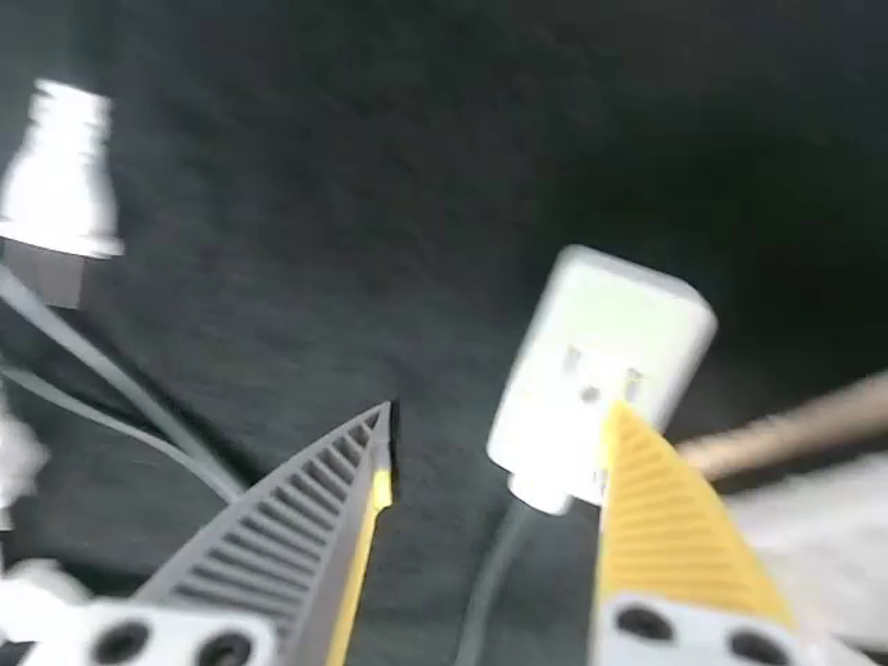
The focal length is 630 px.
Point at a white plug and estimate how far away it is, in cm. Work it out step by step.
Location: (61, 179)
Opposite edges: (61, 83), (61, 251)
Size in the image = 251 - 83 = 168 px
Physical size ≈ 4.0 cm
Depth = focal length × physical size / size in the image = 630 × 4.0 / 168 = 15.0 cm
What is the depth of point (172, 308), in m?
0.16
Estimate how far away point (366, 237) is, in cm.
14.5
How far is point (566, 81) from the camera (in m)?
0.13
